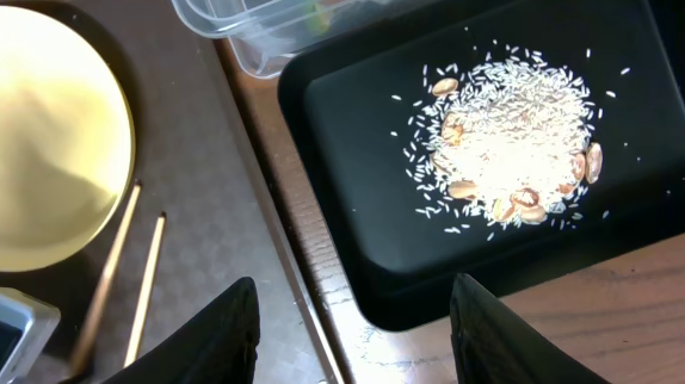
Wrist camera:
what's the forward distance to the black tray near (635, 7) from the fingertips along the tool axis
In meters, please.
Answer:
For the fingertips to be even with the black tray near (635, 7), the arm must advance 0.218 meters.
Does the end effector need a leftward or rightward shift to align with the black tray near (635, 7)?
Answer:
Relative to the end effector, the black tray near (635, 7) falls on the right.
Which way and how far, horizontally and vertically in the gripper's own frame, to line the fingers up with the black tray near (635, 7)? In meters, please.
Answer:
The in-plane displacement from the gripper axis to the black tray near (635, 7) amounts to 0.199 meters to the right and 0.062 meters up.
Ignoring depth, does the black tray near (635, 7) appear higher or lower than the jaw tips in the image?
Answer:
In the image, the black tray near (635, 7) appears higher than the jaw tips.
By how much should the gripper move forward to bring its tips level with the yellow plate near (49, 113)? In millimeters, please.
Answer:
Moving straight along its axis, the tool tip reaches the level of the yellow plate near (49, 113) after 202 millimeters.
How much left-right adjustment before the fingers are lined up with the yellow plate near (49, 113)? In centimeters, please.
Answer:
The off-center distance of the yellow plate near (49, 113) from the gripper centerline is 22.2 centimeters to the left.
